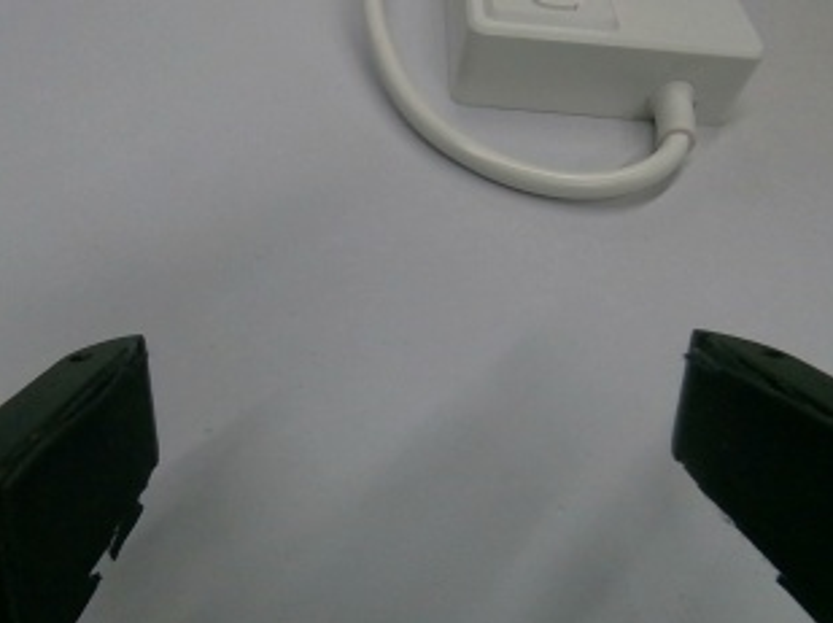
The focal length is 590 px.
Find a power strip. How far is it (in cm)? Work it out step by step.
Location: (578, 57)
Endpoints: (451, 62), (758, 62)
Size in the image = 758 − 451 = 307 px
Real size ≈ 8.7 cm
Distance = focal length × real size / size in the image = 590 × 8.7 / 307 = 16.7 cm
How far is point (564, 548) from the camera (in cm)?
11.2
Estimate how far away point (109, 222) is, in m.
0.148
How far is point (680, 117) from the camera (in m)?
0.166
